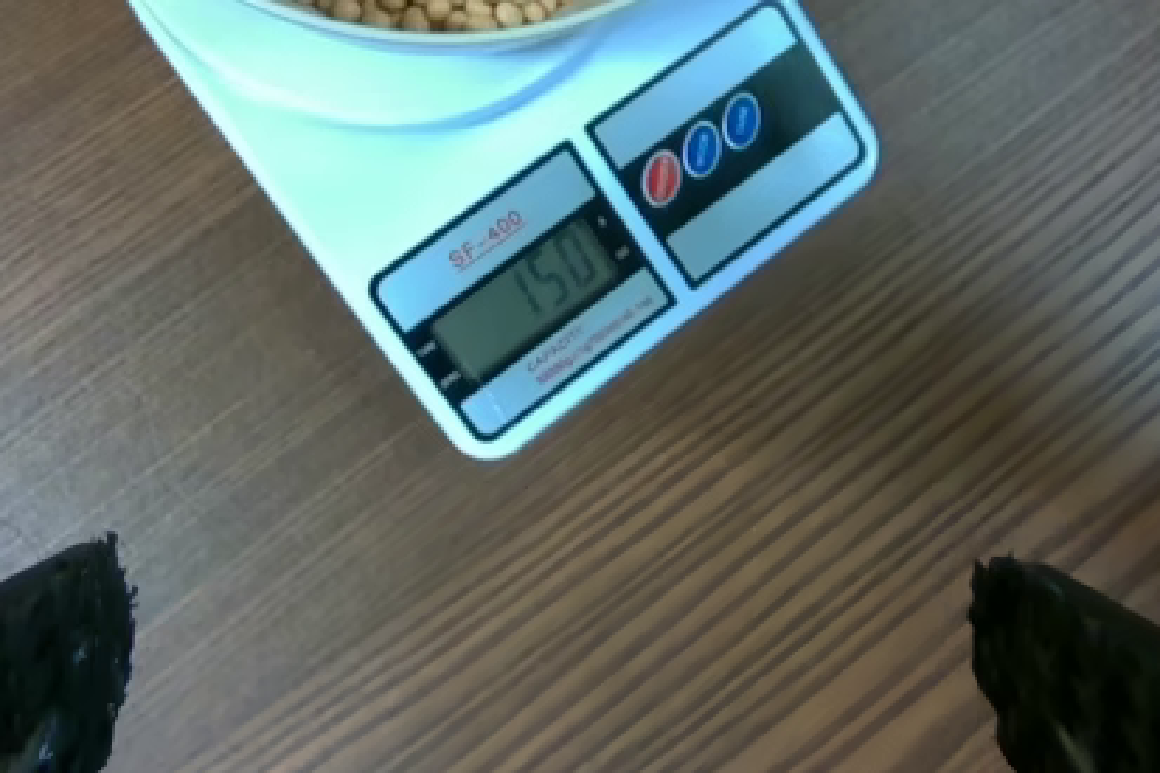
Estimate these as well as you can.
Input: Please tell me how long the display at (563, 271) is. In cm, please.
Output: around 5.1cm
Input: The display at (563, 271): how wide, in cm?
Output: 2.0cm wide.
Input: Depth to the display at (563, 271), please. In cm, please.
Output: The depth is 25.3cm.
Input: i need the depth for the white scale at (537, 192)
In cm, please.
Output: I'd say 24.8cm.
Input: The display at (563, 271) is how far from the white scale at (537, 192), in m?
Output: 0.023m
